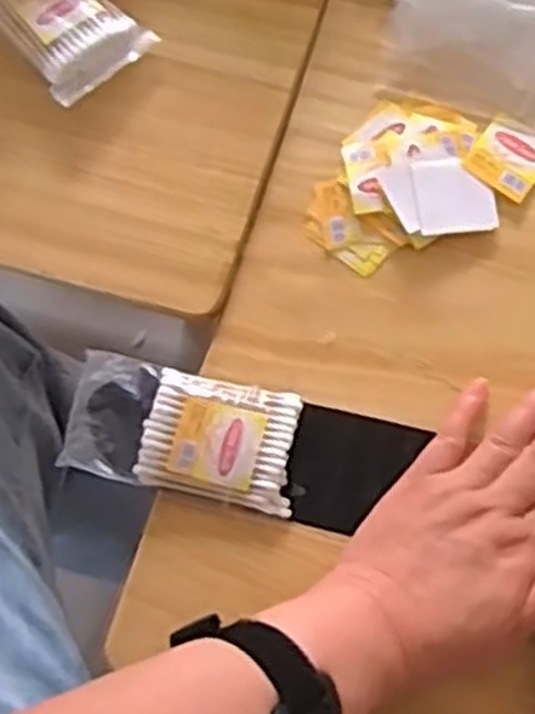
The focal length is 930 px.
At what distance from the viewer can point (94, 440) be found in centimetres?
49.4

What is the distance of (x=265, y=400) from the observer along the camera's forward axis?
0.486 meters

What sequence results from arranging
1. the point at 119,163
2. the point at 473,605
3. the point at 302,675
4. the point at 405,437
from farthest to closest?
the point at 119,163 > the point at 405,437 > the point at 473,605 > the point at 302,675

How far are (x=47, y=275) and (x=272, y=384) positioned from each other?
139 mm

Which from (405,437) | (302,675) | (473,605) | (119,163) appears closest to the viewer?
(302,675)

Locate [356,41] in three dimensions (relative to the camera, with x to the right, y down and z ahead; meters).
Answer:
(0.051, -0.181, 0.521)

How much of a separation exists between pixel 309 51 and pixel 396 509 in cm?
26.2

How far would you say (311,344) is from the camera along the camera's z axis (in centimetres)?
50.2

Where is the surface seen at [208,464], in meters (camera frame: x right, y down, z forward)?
(-0.029, 0.053, 0.480)

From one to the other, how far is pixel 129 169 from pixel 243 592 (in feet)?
0.784

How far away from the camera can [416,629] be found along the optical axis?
0.420m

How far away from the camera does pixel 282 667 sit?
38.0 centimetres

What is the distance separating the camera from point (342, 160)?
511mm

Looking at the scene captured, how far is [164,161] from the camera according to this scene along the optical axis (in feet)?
1.733

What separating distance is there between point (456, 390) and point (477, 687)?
145 mm

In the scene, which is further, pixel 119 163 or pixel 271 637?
pixel 119 163

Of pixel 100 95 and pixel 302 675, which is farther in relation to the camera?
pixel 100 95

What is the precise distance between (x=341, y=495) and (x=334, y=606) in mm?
83

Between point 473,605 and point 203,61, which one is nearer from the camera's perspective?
point 473,605

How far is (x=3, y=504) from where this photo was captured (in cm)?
55.9

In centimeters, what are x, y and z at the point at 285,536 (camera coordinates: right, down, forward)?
(1.1, 9.1, 48.7)

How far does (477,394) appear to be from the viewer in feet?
1.564

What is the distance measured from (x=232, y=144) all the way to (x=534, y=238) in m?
0.175
